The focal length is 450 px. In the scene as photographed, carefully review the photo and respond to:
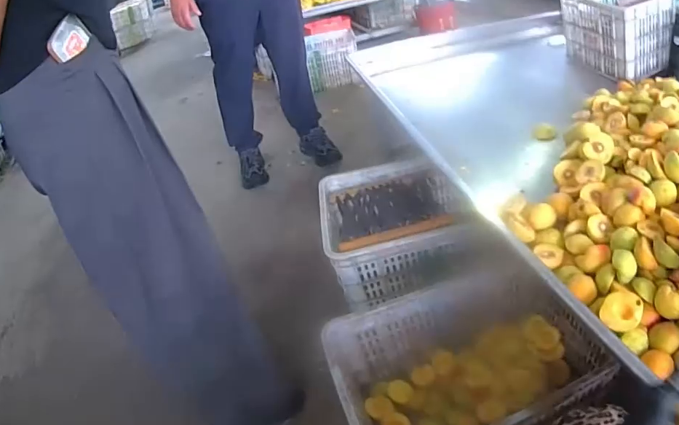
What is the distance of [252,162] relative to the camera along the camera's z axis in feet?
6.490

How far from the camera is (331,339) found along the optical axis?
90.1cm

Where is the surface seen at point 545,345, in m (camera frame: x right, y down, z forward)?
(0.473, 0.342, 0.971)

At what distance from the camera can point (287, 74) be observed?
1.741 metres

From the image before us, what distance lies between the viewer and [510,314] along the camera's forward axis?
104.1cm

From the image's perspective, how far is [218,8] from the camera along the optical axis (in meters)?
1.525

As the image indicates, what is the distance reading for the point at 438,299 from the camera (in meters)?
0.981

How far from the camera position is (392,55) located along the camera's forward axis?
1.839m

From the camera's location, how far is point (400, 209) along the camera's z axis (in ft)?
3.936

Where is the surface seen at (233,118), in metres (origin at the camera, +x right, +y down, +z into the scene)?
(-0.471, -0.381, 1.872)

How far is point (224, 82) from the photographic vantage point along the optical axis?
171.2 centimetres
